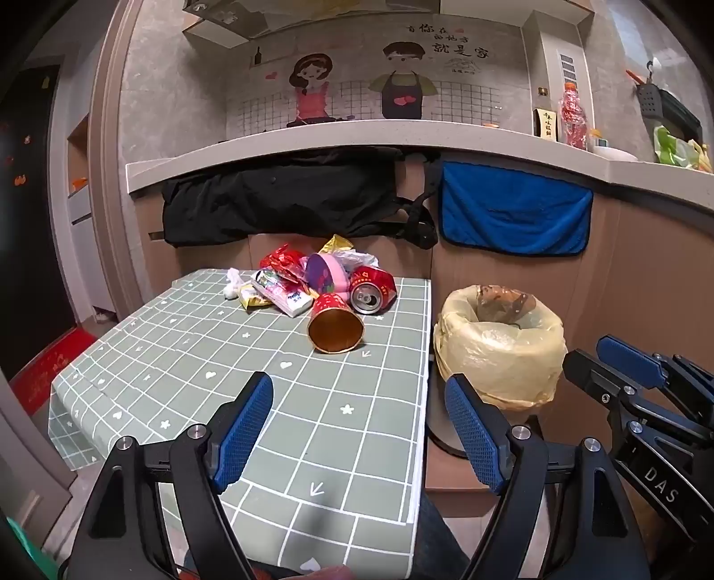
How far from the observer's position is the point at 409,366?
1.106ft

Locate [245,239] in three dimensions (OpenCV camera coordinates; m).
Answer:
(-0.283, -0.156, 0.636)

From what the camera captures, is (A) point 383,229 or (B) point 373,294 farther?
(A) point 383,229

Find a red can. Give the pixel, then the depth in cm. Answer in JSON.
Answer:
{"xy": [373, 289], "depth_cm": 43.6}

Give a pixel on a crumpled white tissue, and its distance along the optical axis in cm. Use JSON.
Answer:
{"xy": [233, 284], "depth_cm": 50.8}

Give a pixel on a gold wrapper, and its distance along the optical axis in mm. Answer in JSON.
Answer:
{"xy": [338, 244], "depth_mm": 550}

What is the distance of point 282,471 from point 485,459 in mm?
202

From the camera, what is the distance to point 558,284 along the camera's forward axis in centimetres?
50.5

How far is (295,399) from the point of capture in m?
0.29

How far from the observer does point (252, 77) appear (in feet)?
2.94

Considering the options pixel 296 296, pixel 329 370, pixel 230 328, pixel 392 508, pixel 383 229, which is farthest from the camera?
pixel 383 229

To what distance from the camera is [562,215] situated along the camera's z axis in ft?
1.42

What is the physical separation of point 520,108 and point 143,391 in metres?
1.38

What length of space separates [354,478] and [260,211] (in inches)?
22.07

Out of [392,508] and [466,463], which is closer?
[392,508]

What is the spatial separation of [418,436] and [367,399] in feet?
0.23

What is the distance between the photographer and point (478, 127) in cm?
39.8

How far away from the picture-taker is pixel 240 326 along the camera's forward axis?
0.42 meters

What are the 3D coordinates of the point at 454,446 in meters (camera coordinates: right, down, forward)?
(0.194, 0.290, 0.471)

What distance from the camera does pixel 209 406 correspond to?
0.876 feet

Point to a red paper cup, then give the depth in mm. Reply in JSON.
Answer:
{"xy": [335, 324], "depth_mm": 357}

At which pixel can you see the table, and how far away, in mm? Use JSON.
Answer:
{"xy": [187, 348], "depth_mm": 363}

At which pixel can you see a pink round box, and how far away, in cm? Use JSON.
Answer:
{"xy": [326, 274], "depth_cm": 44.5}
